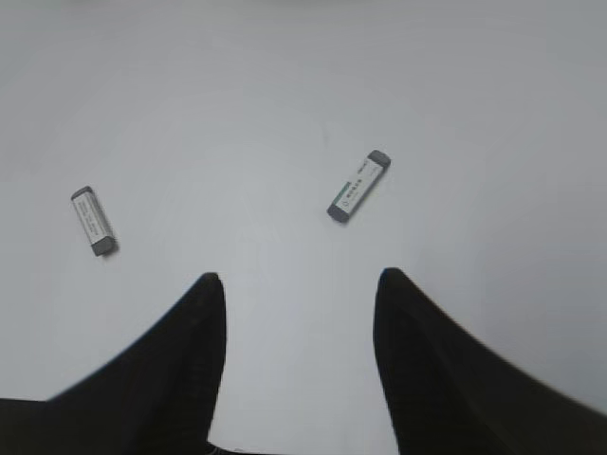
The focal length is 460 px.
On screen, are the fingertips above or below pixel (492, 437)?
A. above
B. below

A.

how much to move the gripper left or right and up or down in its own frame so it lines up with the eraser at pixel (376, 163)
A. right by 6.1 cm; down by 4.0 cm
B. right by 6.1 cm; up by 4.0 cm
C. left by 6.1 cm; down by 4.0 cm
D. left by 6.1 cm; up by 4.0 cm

A.

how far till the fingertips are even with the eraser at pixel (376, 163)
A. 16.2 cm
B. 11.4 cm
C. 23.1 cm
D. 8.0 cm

C.

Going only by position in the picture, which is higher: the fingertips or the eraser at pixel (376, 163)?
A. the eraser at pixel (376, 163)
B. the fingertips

A.

